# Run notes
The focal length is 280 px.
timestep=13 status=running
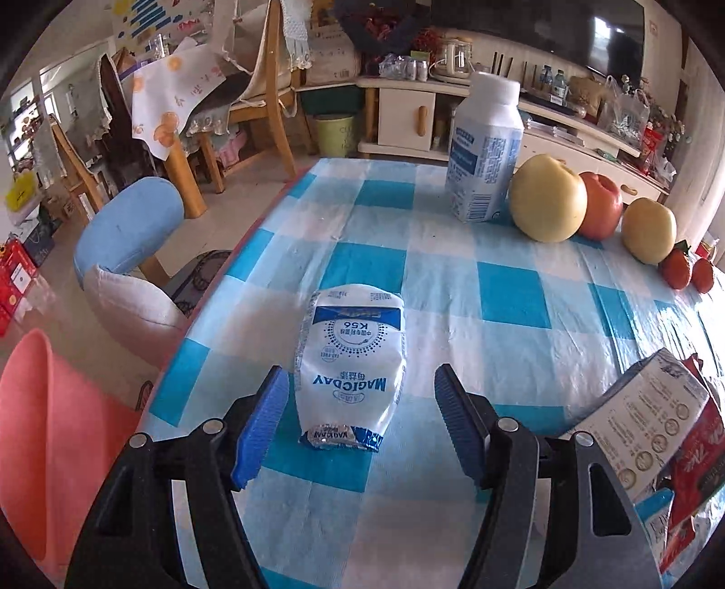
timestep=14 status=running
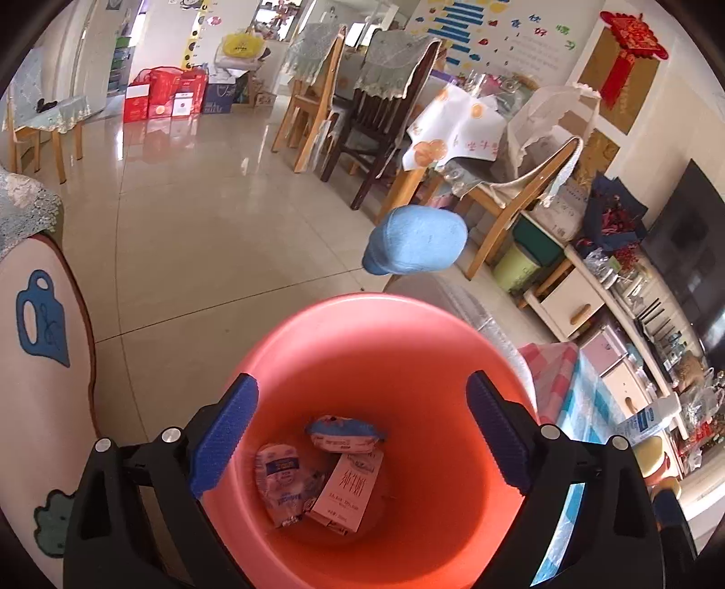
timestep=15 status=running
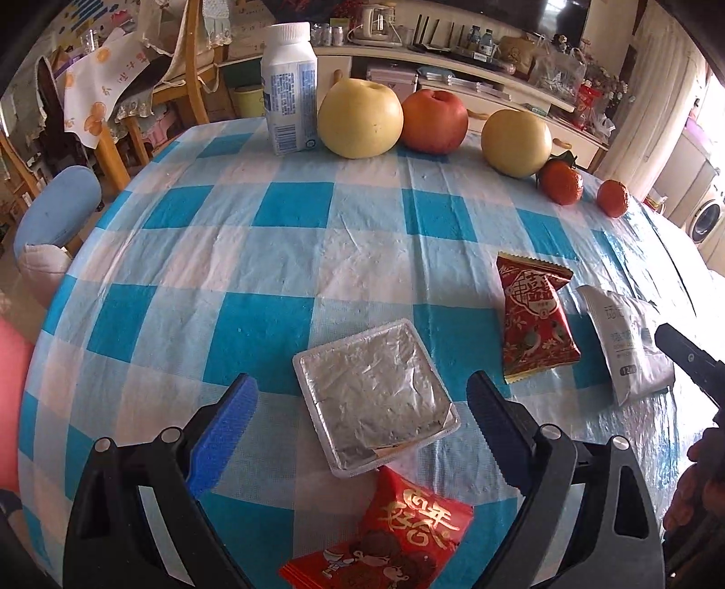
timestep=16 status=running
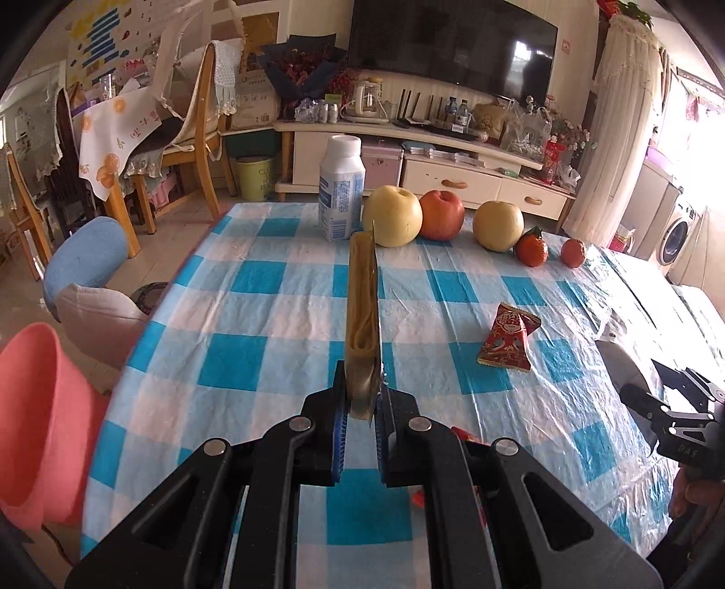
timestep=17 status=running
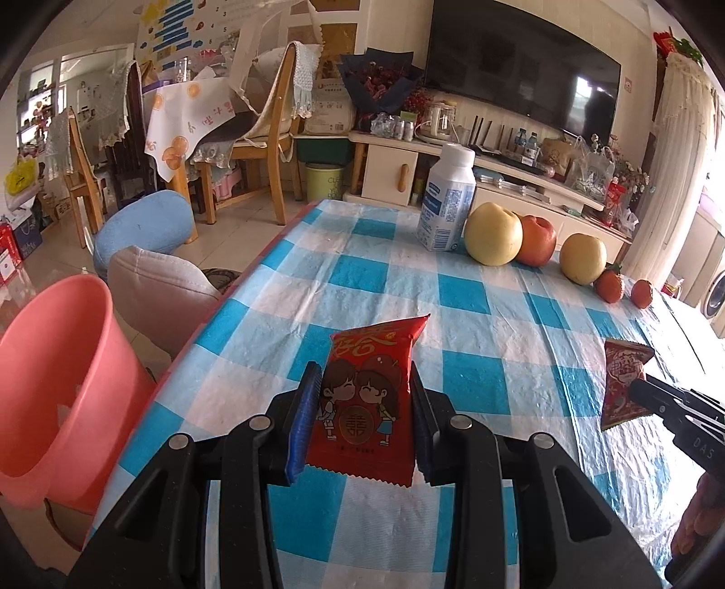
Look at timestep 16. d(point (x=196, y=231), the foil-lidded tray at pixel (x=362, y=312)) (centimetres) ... 140.5
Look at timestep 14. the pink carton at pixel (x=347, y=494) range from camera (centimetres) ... 25.8
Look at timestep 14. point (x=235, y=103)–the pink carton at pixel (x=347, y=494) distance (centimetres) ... 325.1
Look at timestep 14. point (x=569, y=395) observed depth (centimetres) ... 28.9
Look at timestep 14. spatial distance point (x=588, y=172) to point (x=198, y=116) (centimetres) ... 298.3
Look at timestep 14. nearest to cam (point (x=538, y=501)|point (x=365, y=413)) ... point (x=538, y=501)
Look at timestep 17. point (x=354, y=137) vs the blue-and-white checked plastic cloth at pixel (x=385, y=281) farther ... point (x=354, y=137)
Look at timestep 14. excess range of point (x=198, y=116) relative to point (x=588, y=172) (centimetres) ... 69.6
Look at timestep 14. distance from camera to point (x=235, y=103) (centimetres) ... 216.0
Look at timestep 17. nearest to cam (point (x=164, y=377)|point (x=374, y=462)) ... point (x=374, y=462)
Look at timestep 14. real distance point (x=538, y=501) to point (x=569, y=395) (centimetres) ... 35.8
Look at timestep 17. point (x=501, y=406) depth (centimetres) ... 18.1
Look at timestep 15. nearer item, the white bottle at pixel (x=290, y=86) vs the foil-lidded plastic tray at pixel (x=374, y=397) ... foil-lidded plastic tray
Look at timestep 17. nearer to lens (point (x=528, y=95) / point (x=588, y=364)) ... point (x=588, y=364)
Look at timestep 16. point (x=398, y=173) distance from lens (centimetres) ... 125.5
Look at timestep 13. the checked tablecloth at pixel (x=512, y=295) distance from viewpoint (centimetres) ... 18.3
